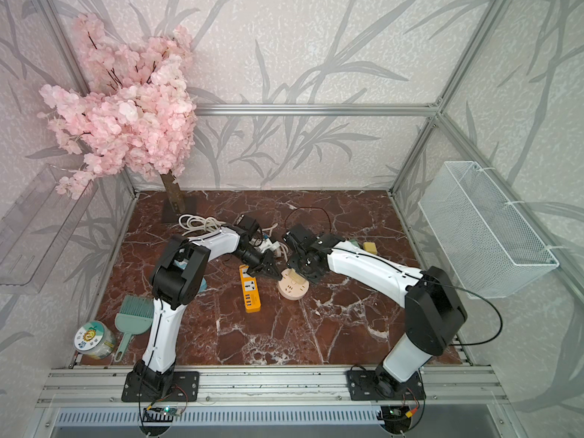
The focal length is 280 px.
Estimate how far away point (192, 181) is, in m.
1.24
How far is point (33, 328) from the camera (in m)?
0.72
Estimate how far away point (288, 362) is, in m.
0.79
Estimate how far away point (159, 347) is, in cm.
61.7
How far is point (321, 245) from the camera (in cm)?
63.0
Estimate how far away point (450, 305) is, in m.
0.47
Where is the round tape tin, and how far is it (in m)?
(95, 340), 0.753 m
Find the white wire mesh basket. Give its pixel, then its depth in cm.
(491, 246), 63.1 cm
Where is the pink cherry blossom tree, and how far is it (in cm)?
(136, 115), 59.2 cm
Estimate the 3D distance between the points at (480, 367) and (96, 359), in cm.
112.6
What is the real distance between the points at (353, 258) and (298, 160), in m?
0.67
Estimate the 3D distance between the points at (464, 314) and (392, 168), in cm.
83.0
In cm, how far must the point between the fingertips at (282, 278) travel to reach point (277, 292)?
6.6
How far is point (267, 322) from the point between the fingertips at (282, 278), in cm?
14.5
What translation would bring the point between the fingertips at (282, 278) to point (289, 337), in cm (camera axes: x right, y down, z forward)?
1.7, 16.8, -5.4
